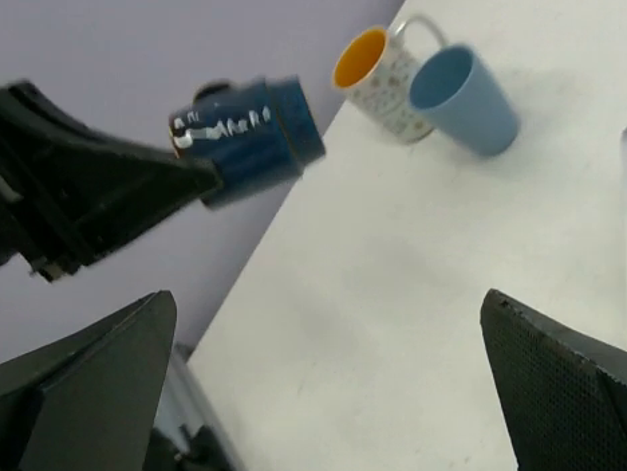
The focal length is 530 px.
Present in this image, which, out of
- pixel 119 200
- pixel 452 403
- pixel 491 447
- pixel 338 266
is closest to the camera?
pixel 119 200

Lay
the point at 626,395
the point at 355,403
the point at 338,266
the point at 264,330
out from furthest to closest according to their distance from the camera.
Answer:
the point at 264,330
the point at 338,266
the point at 355,403
the point at 626,395

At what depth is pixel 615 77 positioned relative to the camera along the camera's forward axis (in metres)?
0.476

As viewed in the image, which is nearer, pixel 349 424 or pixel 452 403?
pixel 452 403

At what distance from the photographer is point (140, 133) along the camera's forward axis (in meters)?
0.732

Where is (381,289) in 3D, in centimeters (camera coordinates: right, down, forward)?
(7.5, 5.9, 58.3)

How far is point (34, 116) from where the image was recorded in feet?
0.882

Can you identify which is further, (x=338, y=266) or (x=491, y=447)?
(x=338, y=266)

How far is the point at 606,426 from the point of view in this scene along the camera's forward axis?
3.12 inches

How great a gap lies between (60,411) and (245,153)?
0.217m

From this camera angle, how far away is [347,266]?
0.642 metres

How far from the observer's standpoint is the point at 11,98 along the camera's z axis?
271 mm

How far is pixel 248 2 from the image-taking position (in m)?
0.746

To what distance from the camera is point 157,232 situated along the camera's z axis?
78.7 centimetres

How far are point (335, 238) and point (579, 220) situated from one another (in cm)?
31.6

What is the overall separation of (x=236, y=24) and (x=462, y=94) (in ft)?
1.337

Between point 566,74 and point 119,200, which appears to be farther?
point 566,74

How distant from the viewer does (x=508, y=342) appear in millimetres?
124

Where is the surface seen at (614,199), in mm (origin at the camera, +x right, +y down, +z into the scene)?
(250, -30, 427)

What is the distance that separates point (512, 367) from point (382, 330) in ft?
1.440

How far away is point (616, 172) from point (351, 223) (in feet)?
1.049

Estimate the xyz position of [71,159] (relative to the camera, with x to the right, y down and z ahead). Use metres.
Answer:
(-0.120, -0.038, 0.264)

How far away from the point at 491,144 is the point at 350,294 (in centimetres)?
22.9
